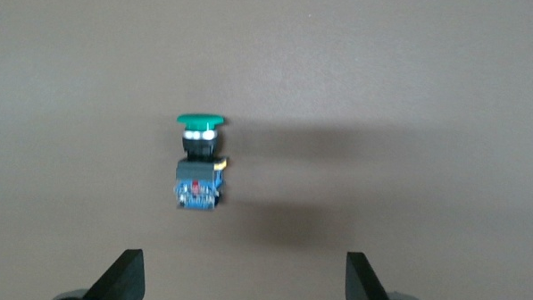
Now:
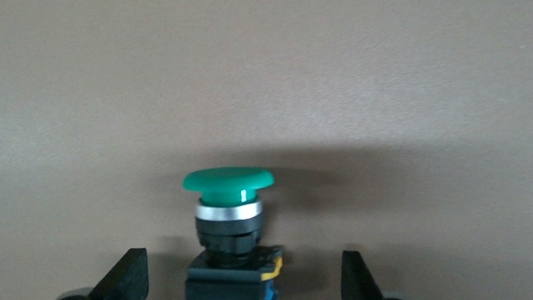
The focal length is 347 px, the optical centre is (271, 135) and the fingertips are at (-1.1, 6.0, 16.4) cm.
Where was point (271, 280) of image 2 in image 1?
[220, 171]
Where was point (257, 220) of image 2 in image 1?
[214, 140]
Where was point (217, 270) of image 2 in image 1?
[193, 162]
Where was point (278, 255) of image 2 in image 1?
[225, 160]
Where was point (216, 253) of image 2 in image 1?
[192, 155]
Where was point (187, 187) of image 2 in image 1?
[177, 120]
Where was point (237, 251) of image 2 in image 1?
[202, 154]
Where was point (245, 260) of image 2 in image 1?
[207, 159]
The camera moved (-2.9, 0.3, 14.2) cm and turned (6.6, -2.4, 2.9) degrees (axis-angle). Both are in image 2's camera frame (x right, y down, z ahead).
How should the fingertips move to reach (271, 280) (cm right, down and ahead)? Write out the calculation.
Match in image 1: (220, 171)
Lens distortion: small
Corrected for the turn = (220, 171) rotated by (-6.6, 2.4, -2.9) degrees = (237, 214)
Disparity in y = 214 − 280 = -66 px
Pixels from centre = 214 − 135 = 79 px
Depth = (focal length × move down − pixels from centre × move ahead) ÷ disparity = (347 × 0.3 − 79 × 14.2) ÷ (-66) = (104.1 − 1121.8) ÷ (-66) = -1017.7 ÷ (-66) = 15.4 cm
Right of the camera = (x − centre x) × depth ÷ focal length = (271 − 271) × 15.4 ÷ 347 = 0.0 cm
Down from the camera = (y − centre y) × depth ÷ focal length = (280 − 135) × 15.4 ÷ 347 = 6.4 cm
Offset = (right, down, depth) − fingertips = (0.0, 6.4, 15.4) − (-1.1, 6.0, 16.4) = (1.1, 0.4, -1.0) cm
Would closing now pinch that exact spot? yes
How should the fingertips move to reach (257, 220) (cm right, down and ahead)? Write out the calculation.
Match in image 1: (214, 140)
Lens distortion: small
Corrected for the turn = (214, 140) rotated by (-6.6, 2.4, -2.9) degrees = (230, 183)
Disparity in y = 183 − 220 = -37 px
Pixels from centre = 183 − 135 = 48 px
Depth = (focal length × move down − pixels from centre × move ahead) ÷ disparity = (347 × 0.3 − 48 × 14.2) ÷ (-37) = (104.1 − 681.6) ÷ (-37) = -577.5 ÷ (-37) = 15.6 cm
Right of the camera = (x − centre x) × depth ÷ focal length = (257 − 271) × 15.6 ÷ 347 = -0.6 cm
Down from the camera = (y − centre y) × depth ÷ focal length = (220 − 135) × 15.6 ÷ 347 = 3.8 cm
Offset = (right, down, depth) − fingertips = (-0.6, 3.8, 15.6) − (-1.1, 6.0, 16.4) = (0.5, -2.2, -0.8) cm
Would closing now pinch that exact spot? no
